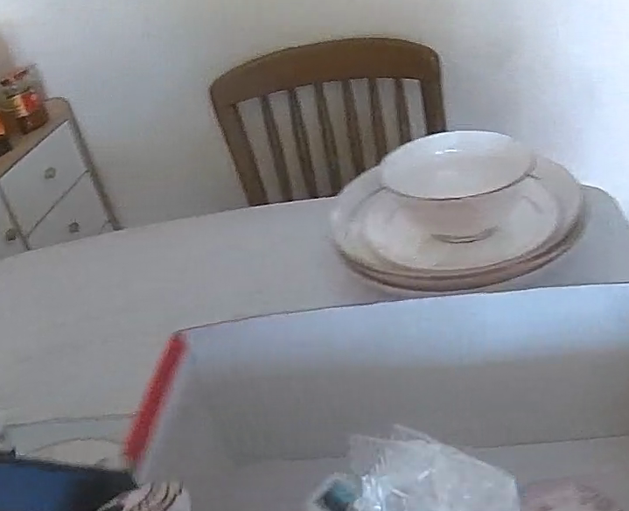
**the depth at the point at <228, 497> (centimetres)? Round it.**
It's about 36 cm away.

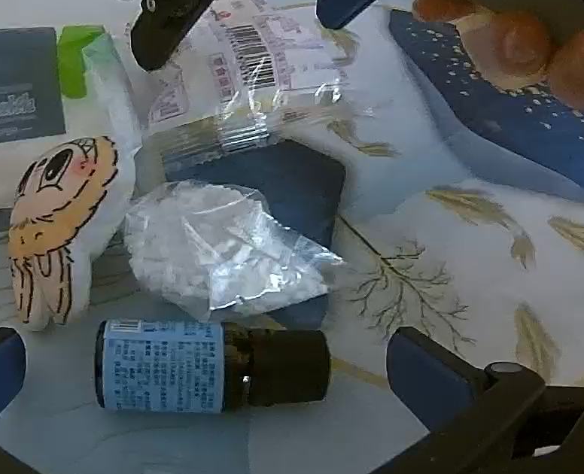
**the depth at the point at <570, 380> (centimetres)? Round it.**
It's about 17 cm away.

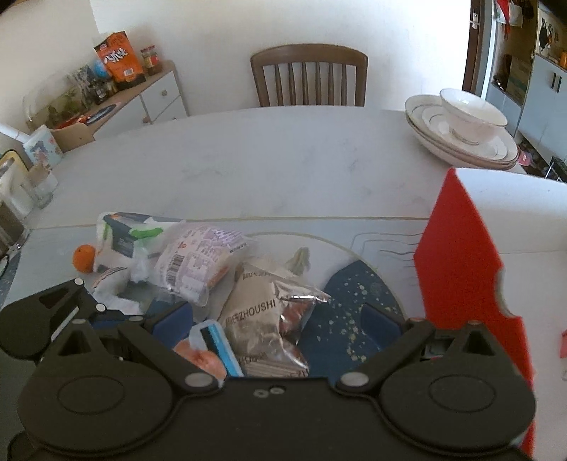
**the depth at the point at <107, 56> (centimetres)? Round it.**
It's about 68 cm away.

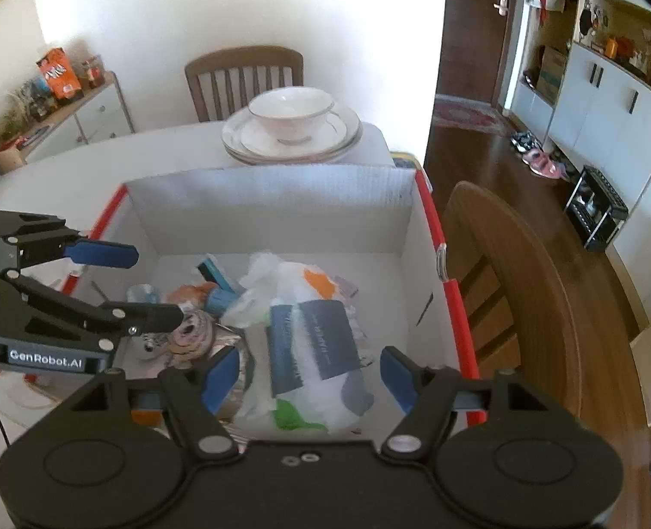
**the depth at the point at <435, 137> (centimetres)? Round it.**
It's about 197 cm away.

